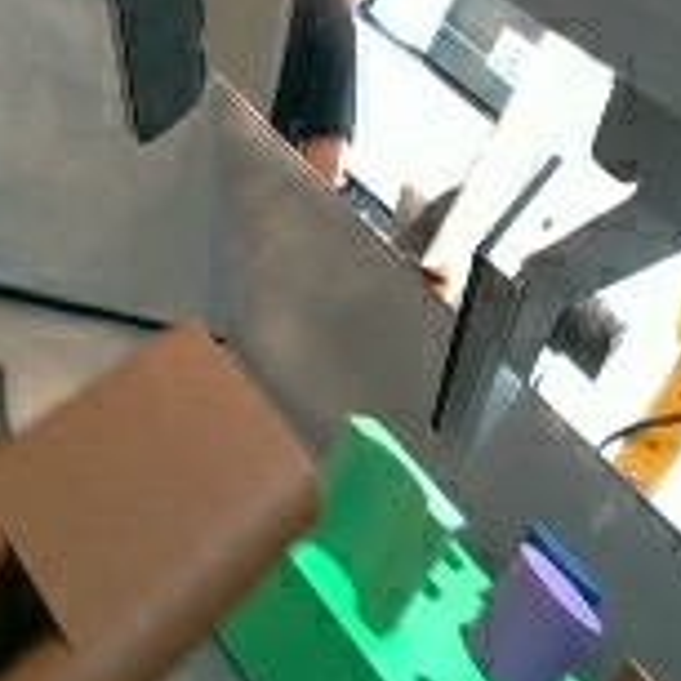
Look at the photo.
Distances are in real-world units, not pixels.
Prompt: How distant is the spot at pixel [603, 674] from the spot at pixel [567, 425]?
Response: 14.1 cm

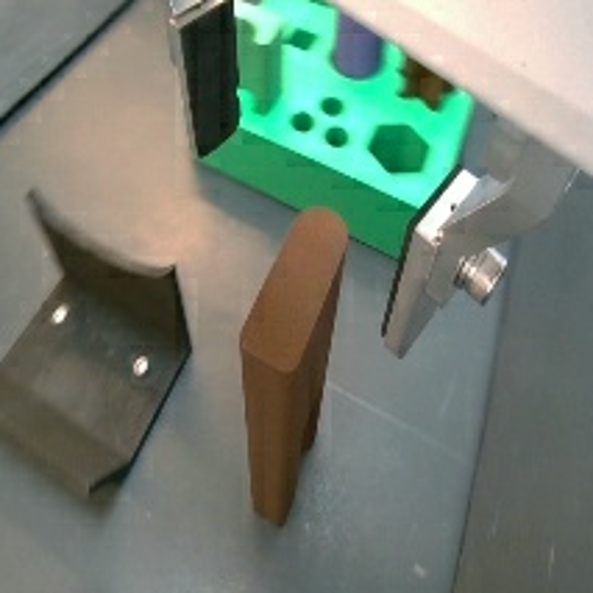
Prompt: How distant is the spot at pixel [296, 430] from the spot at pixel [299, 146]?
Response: 21.5 cm

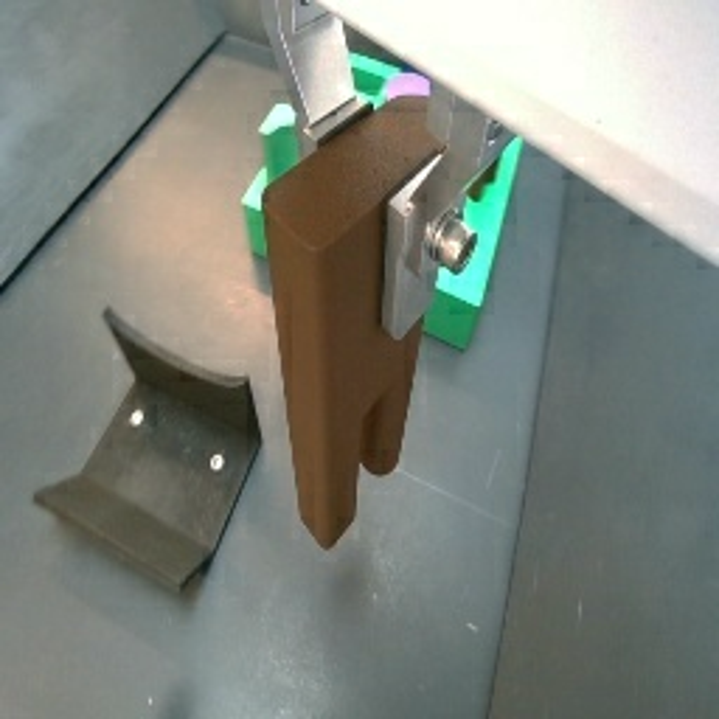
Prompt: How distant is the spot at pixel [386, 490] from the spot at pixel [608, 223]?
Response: 29.6 cm

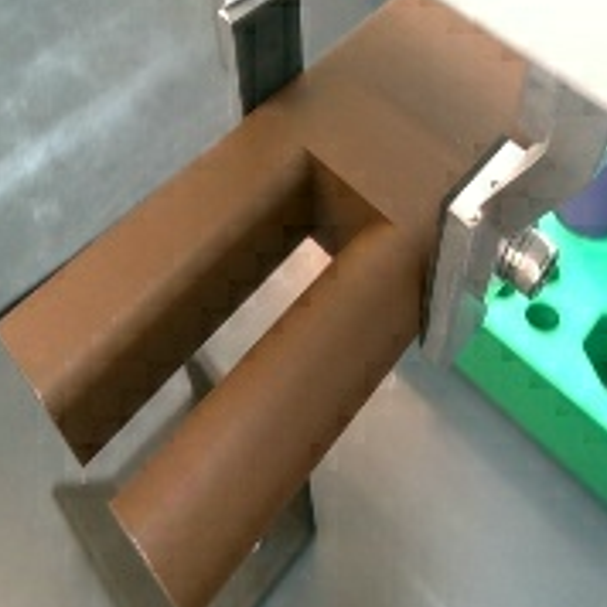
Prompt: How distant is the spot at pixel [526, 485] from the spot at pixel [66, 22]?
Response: 47.5 cm

